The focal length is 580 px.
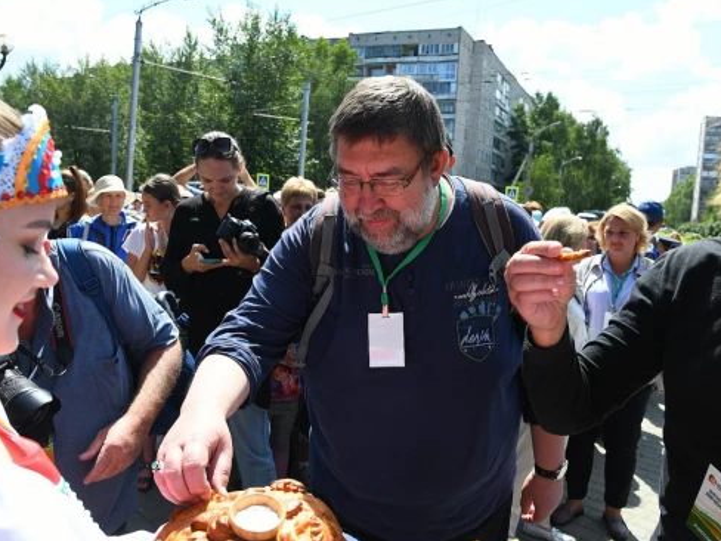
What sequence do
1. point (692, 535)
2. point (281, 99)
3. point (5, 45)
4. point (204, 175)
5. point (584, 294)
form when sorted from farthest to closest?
1. point (281, 99)
2. point (5, 45)
3. point (584, 294)
4. point (204, 175)
5. point (692, 535)

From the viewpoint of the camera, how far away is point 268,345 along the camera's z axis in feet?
6.54

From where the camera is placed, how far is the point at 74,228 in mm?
4662

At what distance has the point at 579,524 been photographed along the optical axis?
456 cm

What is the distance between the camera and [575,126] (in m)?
71.6

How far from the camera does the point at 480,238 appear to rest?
2.03 meters

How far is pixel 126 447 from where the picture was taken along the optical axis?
6.60ft

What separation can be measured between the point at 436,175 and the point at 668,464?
3.83 feet

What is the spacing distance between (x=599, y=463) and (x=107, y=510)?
5167mm

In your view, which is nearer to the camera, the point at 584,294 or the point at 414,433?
the point at 414,433

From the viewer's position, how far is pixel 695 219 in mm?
75956

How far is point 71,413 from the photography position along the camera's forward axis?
2.06 m

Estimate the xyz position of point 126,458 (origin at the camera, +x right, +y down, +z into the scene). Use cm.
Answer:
(-82, 66, 202)

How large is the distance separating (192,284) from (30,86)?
178 ft

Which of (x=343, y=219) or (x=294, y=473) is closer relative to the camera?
(x=343, y=219)

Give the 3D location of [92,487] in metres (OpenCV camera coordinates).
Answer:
(-0.98, 0.79, 2.09)

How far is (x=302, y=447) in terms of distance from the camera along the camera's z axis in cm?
468

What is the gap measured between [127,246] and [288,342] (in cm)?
360

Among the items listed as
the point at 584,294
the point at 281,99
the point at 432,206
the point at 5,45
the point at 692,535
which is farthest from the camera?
the point at 281,99

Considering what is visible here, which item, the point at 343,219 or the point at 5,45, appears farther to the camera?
the point at 5,45

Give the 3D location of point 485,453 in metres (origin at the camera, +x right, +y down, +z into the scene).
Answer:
(0.42, 0.62, 1.96)

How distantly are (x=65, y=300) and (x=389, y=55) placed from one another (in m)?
83.4

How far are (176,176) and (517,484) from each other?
5531mm
